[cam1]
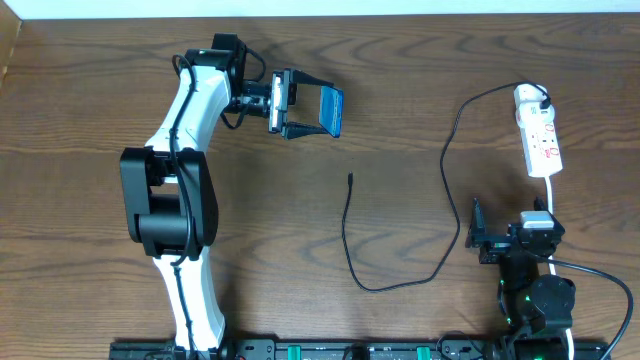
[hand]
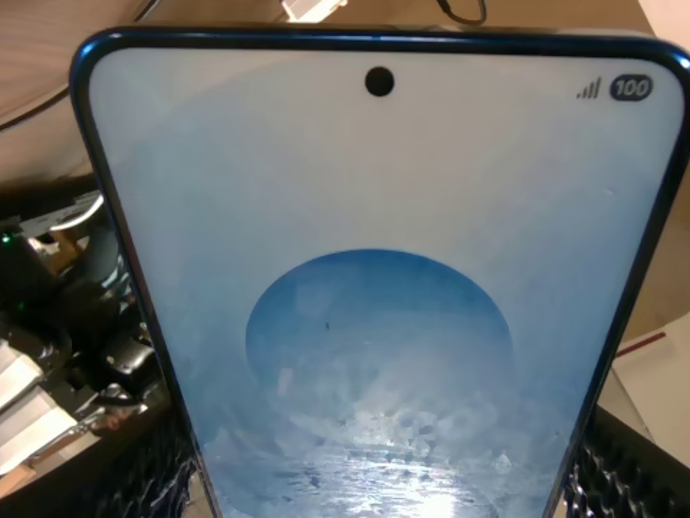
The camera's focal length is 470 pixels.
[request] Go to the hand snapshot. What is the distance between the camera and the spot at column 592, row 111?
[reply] It's 0.060 m away.
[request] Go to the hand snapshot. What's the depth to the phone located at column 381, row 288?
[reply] I'd say 0.078 m.
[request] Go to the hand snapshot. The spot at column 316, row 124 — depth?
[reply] The depth is 0.066 m.
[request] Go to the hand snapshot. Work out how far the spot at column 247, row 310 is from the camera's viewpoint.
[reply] It's 0.083 m away.
